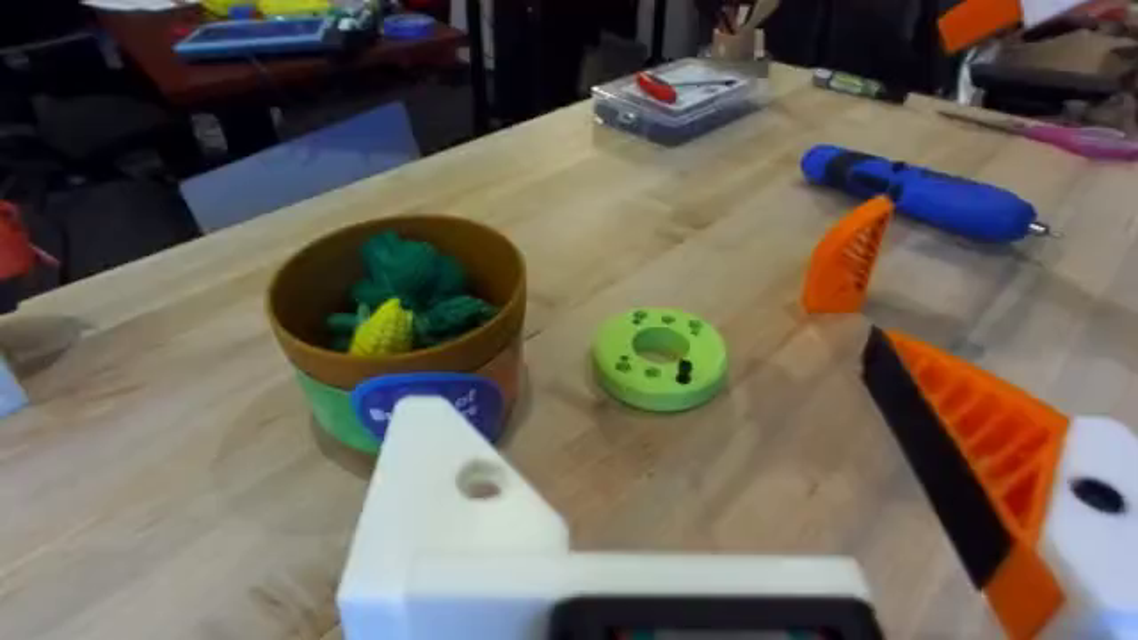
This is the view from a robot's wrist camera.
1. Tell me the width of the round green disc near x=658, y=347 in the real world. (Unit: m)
0.085 m
